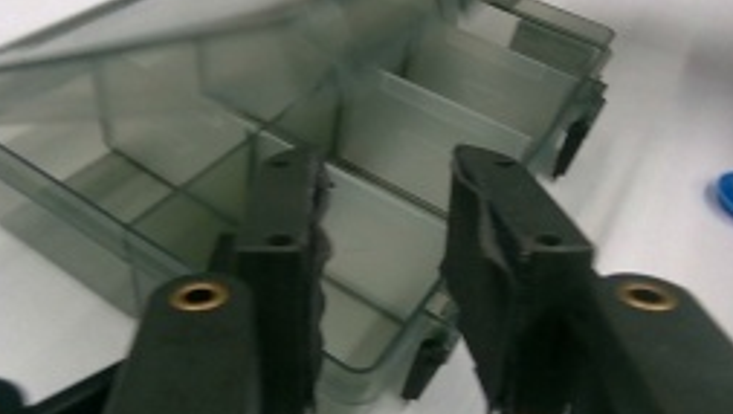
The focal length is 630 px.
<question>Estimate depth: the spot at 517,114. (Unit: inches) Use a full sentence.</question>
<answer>The distance between the lens and the spot at 517,114 is 9.4 in.</answer>
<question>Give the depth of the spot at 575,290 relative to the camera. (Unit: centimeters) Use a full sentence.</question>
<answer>The camera sees the spot at 575,290 at a depth of 7.5 cm.</answer>
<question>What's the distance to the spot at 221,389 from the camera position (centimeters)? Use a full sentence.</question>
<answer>The spot at 221,389 sits 6.0 cm from the camera.</answer>
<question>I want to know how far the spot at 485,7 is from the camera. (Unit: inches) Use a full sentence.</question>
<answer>The range from the camera to the spot at 485,7 is 10.7 in.</answer>
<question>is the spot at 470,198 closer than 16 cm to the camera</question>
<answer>Yes.</answer>
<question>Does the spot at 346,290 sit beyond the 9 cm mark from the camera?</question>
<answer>Yes.</answer>
